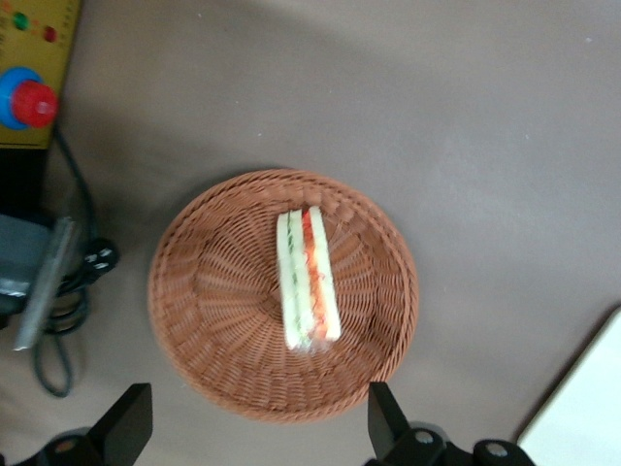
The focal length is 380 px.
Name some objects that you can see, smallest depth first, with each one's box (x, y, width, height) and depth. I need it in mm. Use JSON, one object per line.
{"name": "wrapped sandwich", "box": [277, 207, 65, 144], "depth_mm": 330}
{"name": "gray metal device", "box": [0, 215, 50, 83], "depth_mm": 376}
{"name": "brown wicker basket", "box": [148, 170, 270, 252], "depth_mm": 448}
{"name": "white board", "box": [518, 311, 103, 155], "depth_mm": 493}

